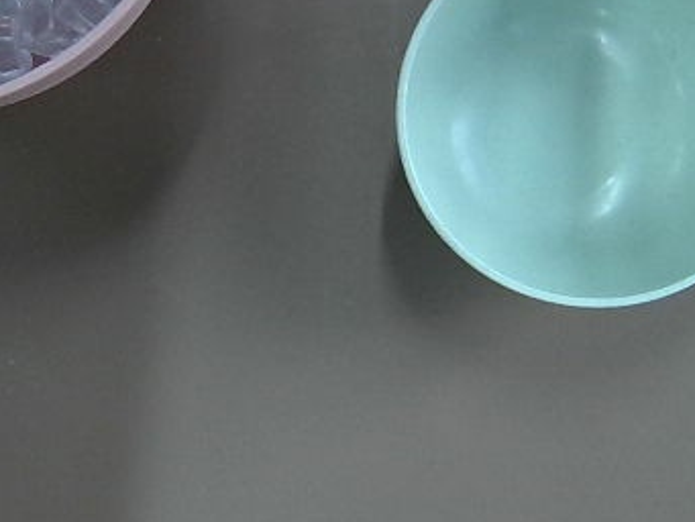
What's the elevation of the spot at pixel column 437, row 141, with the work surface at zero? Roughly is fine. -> 2 cm
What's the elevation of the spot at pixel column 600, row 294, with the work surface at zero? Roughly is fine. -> 5 cm
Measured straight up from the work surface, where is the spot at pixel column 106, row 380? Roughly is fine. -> 0 cm
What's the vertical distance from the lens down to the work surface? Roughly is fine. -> 39 cm
